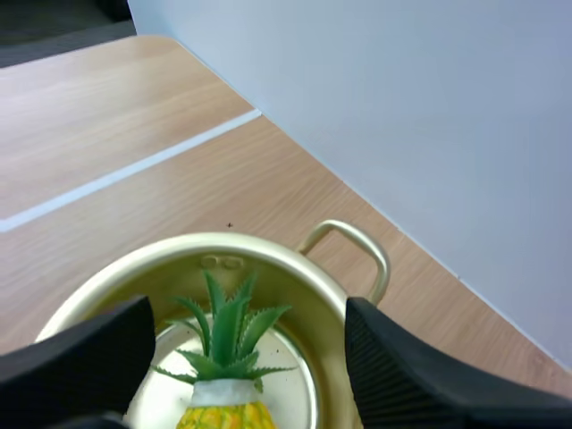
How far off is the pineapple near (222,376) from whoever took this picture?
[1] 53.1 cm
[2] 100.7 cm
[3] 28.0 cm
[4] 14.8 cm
4
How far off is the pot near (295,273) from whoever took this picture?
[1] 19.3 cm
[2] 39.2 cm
1
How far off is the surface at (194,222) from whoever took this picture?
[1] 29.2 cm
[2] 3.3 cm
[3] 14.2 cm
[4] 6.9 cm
1
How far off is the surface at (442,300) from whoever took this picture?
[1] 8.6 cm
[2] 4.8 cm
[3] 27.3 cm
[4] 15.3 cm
3
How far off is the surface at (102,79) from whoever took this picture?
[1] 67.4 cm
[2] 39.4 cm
2
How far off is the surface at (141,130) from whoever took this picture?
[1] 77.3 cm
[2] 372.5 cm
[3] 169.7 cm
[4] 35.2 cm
4
